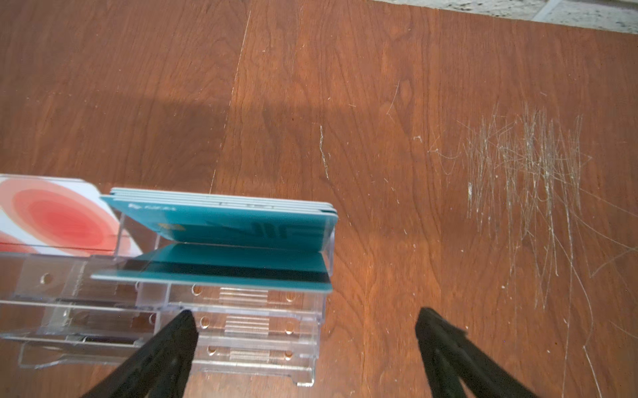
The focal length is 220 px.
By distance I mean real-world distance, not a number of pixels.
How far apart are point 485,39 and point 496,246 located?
0.216 meters

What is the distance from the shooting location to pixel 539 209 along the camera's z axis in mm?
212

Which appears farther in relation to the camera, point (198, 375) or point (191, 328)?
point (198, 375)

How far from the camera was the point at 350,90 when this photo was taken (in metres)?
0.235

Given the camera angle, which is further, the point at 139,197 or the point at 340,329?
the point at 340,329

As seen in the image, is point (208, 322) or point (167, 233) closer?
point (167, 233)

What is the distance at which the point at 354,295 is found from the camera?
0.193m

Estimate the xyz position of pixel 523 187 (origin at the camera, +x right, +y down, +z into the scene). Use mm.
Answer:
(212, -6, 217)

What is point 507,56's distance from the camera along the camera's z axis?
0.248 m

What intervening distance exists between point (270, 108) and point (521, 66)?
0.277m

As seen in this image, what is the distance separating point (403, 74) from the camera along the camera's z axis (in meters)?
0.240

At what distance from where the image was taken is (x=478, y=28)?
10.05 inches

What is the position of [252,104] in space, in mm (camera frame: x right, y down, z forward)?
(-55, -86, 229)

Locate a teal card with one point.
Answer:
(221,272)

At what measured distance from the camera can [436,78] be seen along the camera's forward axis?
240mm

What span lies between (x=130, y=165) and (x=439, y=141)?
0.302 meters

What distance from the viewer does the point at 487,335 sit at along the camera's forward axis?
0.189 metres

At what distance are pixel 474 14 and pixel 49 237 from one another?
420mm
